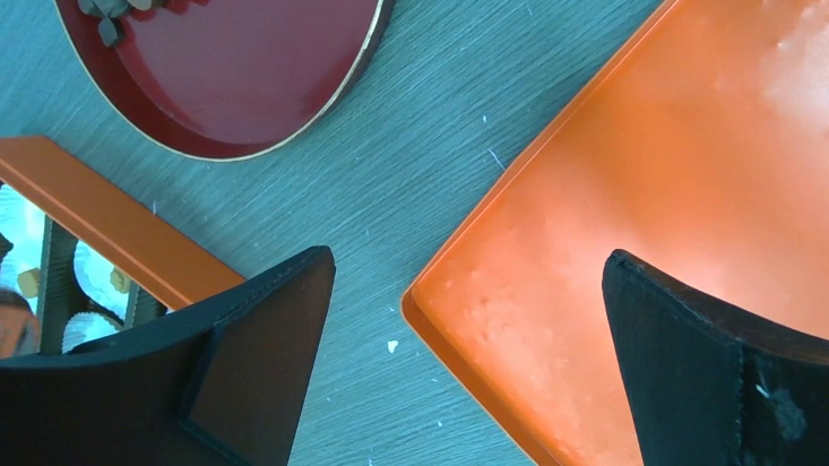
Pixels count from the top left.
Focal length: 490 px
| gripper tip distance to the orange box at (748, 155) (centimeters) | 17 |
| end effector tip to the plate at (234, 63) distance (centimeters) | 28 |
